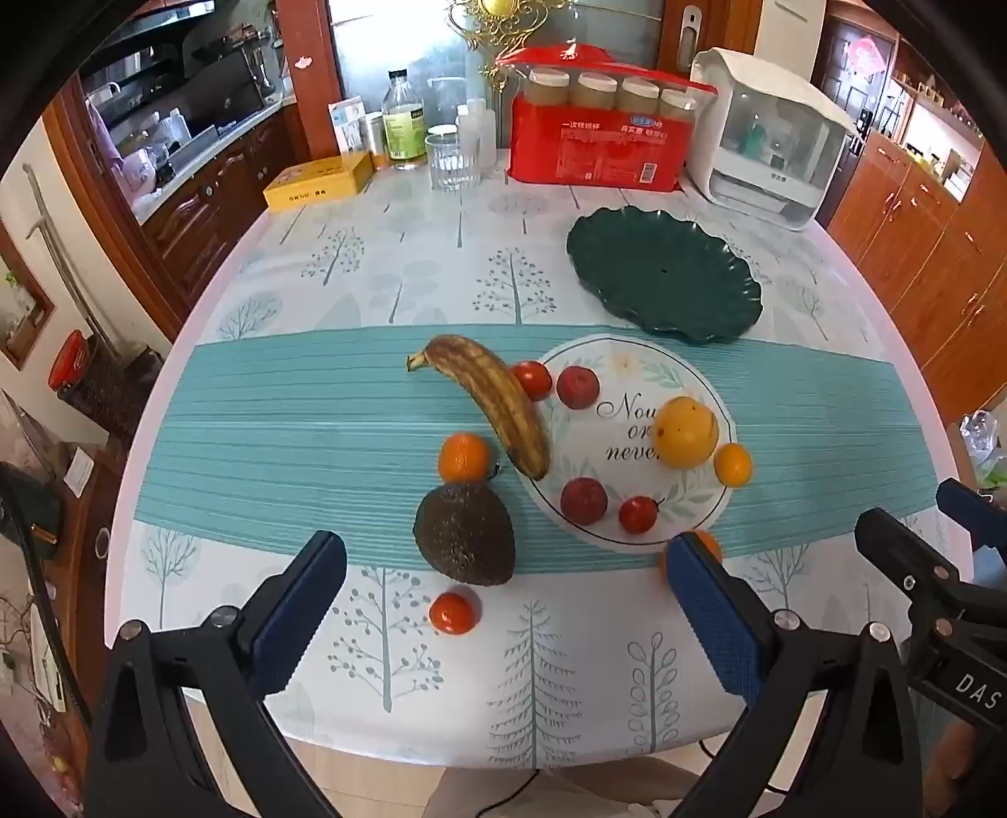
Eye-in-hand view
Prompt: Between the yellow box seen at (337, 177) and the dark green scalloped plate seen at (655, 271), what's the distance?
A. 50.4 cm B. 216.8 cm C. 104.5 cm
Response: A

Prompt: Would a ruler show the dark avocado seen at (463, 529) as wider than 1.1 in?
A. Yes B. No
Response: A

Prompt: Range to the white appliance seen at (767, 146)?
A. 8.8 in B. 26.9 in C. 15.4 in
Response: C

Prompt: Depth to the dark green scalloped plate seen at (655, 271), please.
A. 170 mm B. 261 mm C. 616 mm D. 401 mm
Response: D

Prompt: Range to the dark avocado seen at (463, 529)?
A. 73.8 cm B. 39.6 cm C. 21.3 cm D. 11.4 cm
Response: C

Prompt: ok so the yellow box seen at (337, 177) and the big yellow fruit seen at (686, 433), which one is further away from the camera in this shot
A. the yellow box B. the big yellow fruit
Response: A

